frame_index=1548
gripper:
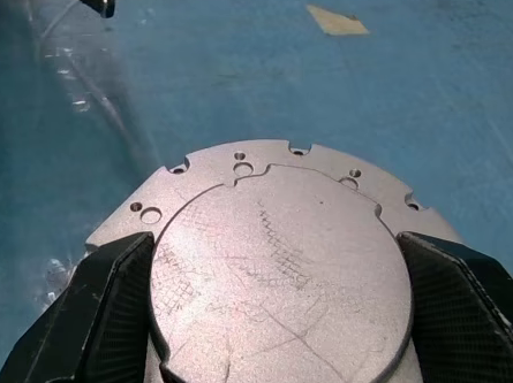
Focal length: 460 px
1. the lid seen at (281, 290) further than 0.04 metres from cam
Yes
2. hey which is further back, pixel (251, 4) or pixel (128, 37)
pixel (251, 4)
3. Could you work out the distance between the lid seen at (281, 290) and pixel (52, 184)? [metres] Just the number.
0.098
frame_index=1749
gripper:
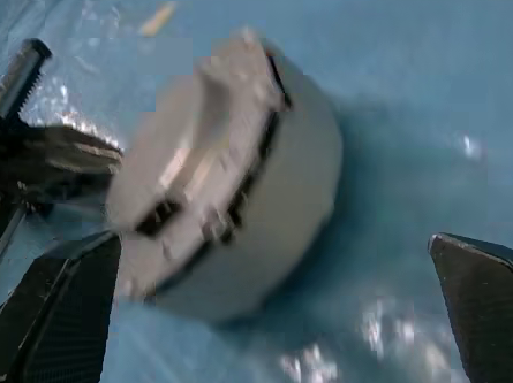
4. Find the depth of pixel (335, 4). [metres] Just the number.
0.188
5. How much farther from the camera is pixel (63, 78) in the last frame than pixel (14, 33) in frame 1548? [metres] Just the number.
0.144
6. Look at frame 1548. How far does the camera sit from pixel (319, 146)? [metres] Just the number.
0.124
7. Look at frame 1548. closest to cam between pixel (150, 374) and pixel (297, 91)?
pixel (150, 374)
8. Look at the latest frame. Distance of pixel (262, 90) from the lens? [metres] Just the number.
0.110
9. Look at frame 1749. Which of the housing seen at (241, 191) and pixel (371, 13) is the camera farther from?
pixel (371, 13)
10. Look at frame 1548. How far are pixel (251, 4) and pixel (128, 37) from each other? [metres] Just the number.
0.069
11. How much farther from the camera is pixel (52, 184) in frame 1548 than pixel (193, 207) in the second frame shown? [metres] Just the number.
0.040
